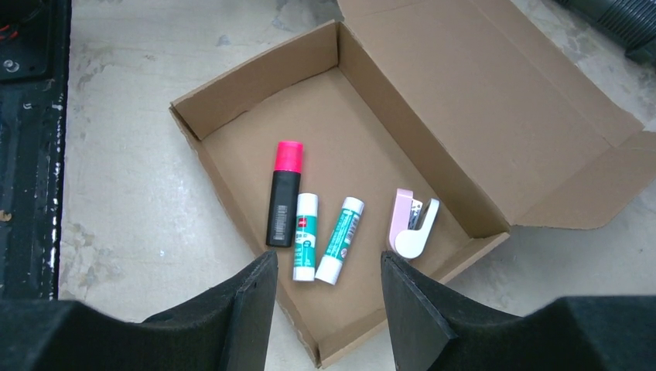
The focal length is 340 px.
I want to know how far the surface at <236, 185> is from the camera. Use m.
Judging by eye, the surface at <236, 185> is 0.341 metres from the camera.

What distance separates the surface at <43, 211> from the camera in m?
The camera depth at the surface at <43, 211> is 0.329 metres.

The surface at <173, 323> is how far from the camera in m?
Measured from the camera, the surface at <173, 323> is 0.064 metres away.

